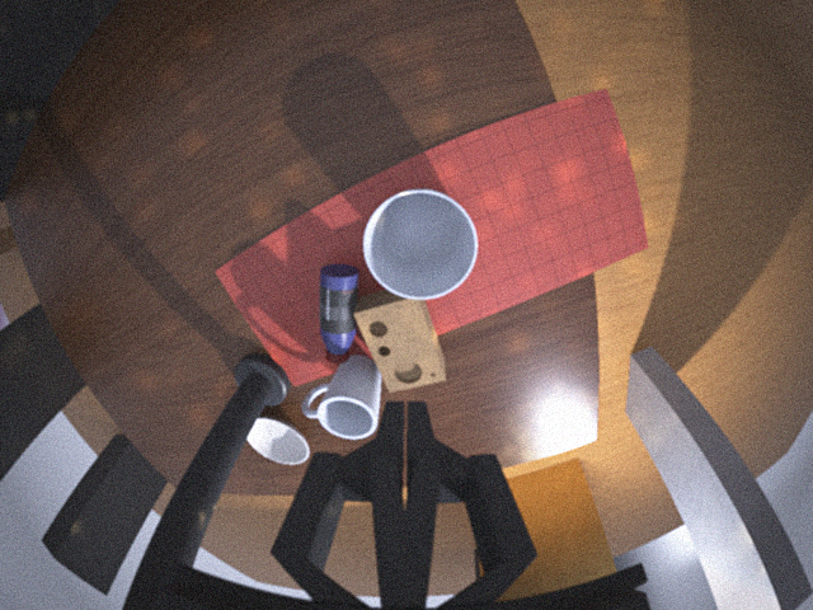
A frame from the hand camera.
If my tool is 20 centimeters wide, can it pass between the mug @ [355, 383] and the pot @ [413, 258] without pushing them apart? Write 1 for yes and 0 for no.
0
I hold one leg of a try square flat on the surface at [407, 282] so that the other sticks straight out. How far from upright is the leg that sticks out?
86°
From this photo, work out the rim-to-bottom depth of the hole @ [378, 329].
1 centimeter
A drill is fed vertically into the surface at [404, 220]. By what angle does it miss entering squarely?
0°
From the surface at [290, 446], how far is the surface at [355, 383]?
28 centimeters
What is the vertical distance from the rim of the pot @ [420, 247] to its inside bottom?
7 centimeters
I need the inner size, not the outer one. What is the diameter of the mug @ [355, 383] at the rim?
6 centimeters
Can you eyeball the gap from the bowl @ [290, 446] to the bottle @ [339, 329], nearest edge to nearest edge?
17 centimeters
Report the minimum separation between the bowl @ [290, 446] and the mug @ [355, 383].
10 centimeters
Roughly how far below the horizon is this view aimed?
64°
